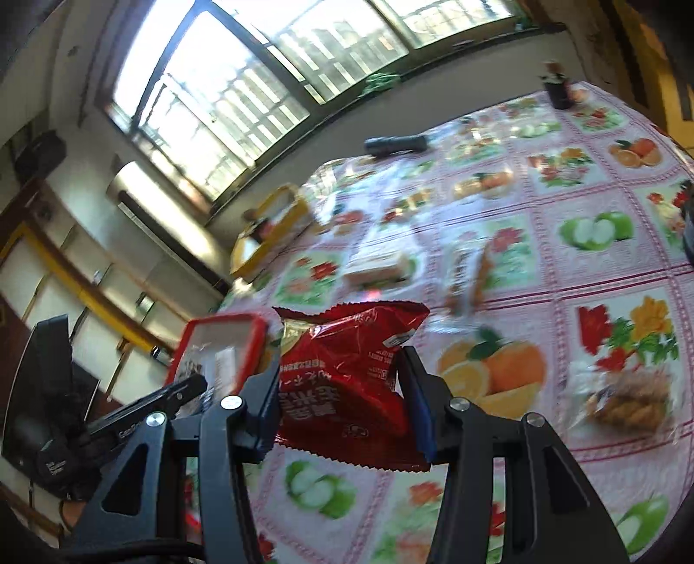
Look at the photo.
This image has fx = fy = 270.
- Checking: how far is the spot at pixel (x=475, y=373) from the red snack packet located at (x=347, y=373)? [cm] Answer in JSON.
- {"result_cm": 13.6}
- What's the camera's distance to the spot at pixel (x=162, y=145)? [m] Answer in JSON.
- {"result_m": 1.607}
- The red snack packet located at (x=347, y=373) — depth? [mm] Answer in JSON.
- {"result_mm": 88}
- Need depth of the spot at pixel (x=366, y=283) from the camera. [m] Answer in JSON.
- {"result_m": 0.320}
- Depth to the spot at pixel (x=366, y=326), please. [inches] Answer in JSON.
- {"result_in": 4.0}
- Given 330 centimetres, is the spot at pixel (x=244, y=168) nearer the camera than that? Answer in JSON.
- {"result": true}
